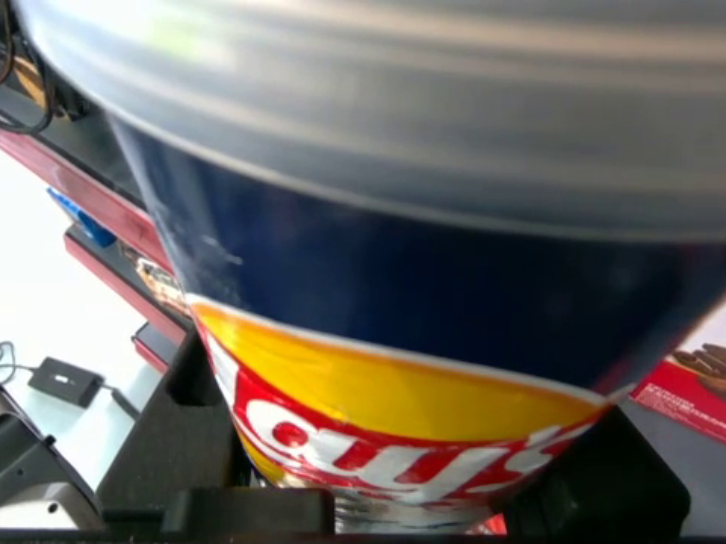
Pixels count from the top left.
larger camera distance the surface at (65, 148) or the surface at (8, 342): The surface at (8, 342)
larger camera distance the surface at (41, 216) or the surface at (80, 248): The surface at (41, 216)
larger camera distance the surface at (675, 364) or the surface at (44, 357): The surface at (44, 357)
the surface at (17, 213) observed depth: 1.9 metres
